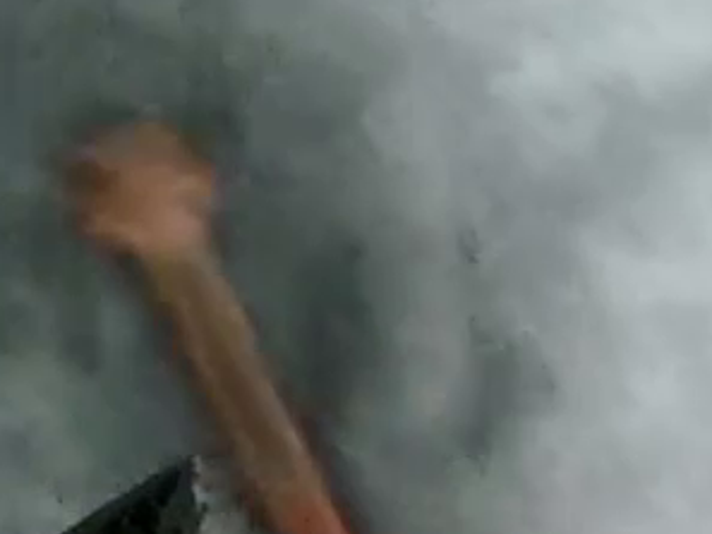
Report the depth value at the point at 267,511. Answer in centimeters.
=> 13.0 centimeters
How far away from the viewer does the copper bolt at pixel 231,401 sit (centimeters)?
=> 12.6 centimeters
Please report the distance between the lens and the point at 324,257. Answer in centimeters.
=> 13.4 centimeters
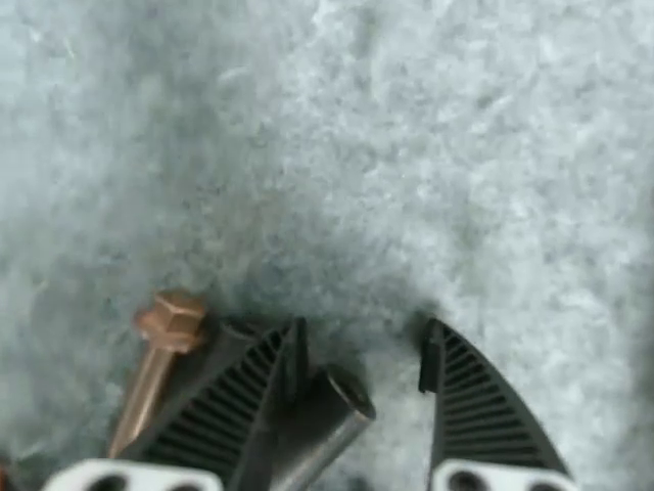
Report the depth value at the point at 386,370. Answer in centimeters.
=> 12.0 centimeters
How far away from the viewer does the dark sleeve at pixel 324,412 sit (centimeters)?
=> 11.2 centimeters
Please report the distance between the lens and the point at 357,410. Answer in centimeters.
=> 11.1 centimeters
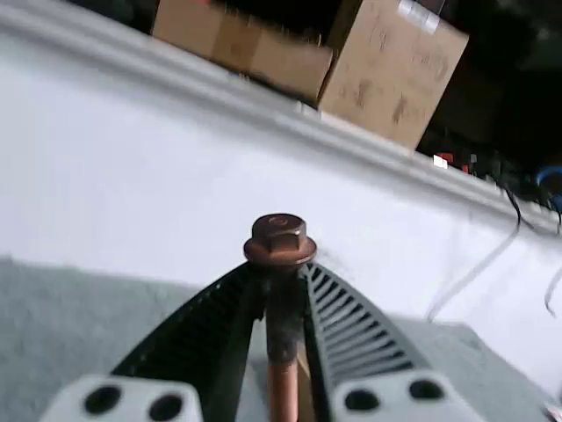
Report the depth value at the shank at pixel 283,377. Answer in centimeters.
=> 12.4 centimeters
How far away from the viewer does the point at 317,234 sit (centimeters)?
=> 57.5 centimeters
Please report the distance between the lens and the point at 146,191. Answer in centimeters.
=> 45.0 centimeters
